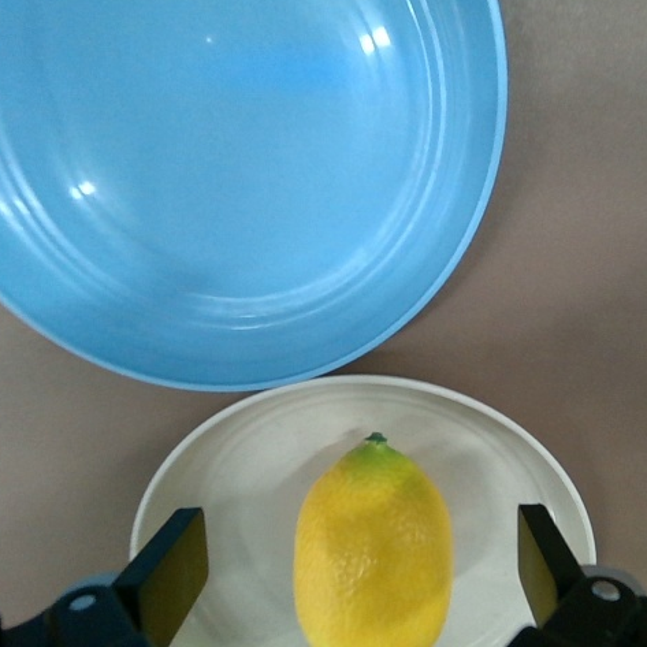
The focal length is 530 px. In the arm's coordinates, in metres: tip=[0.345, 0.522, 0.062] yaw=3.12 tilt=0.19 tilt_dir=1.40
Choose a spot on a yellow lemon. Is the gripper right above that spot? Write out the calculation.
Yellow lemon: at (375, 551)
Where the gripper would land: (369, 469)
Gap right in the image ≈ 0.003 m
Gap up in the image ≈ -0.018 m
Image right, in the arm's axes = (cos(yaw), sin(yaw)) = (cos(3.12), sin(3.12)) = (-1.000, 0.022)
Image up, in the arm's axes = (-sin(yaw), cos(yaw)) = (-0.022, -1.000)
Move = gap right * image right + gap up * image up = 0.003 * (-1.000, 0.022) + (-0.018) * (-0.022, -1.000) = (-0.003, 0.018) m
Goal = tip + move = (0.345, 0.522) + (-0.003, 0.018) = (0.342, 0.540) m
Distance to move = sqrt((-0.003)^2 + 0.018^2) = 0.018 m
Lined up (within 0.02 m)? 0.018 < 0.02, so yes
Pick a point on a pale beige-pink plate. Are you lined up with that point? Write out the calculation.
Pale beige-pink plate: at (230, 456)
Where the gripper would land: (369, 469)
Gap right in the image ≈ -0.059 m
Gap up in the image ≈ -0.011 m (measured parallel to the ground, though from here the point appears above the landing spot)
Image right, in the arm's axes = (cos(yaw), sin(yaw)) = (cos(3.12), sin(3.12)) = (-1.000, 0.022)
Image up, in the arm's axes = (-sin(yaw), cos(yaw)) = (-0.022, -1.000)
Move = gap right * image right + gap up * image up = -0.059 * (-1.000, 0.022) + (-0.011) * (-0.022, -1.000) = (0.059, 0.010) m
Goal = tip + move = (0.345, 0.522) + (0.059, 0.010) = (0.404, 0.532) m
Distance to move = sqrt(0.059^2 + 0.010^2) = 0.060 m
Lined up (within 0.02 m)? 0.060 >= 0.02, so no
